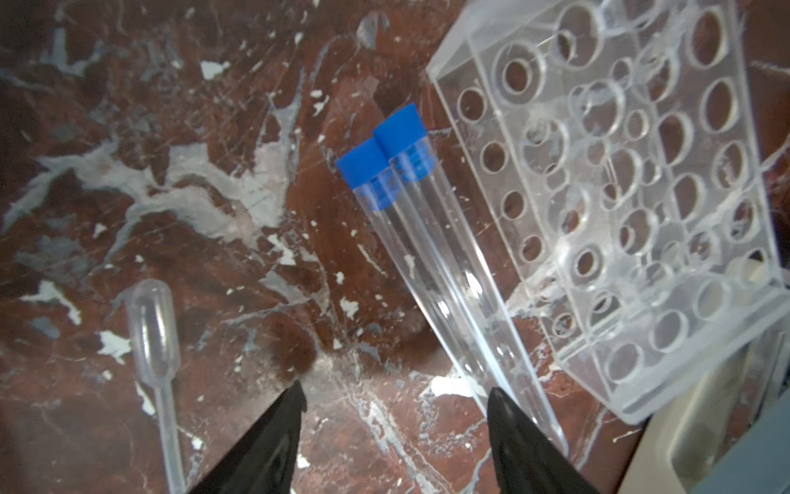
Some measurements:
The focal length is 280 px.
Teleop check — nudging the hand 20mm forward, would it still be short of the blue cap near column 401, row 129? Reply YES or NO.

YES

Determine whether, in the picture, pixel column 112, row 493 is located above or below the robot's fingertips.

below

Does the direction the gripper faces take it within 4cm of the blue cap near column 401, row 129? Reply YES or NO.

NO

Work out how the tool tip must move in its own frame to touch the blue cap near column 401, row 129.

right: 4mm, up: 79mm, forward: 33mm

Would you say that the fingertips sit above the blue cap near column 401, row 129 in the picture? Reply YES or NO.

NO

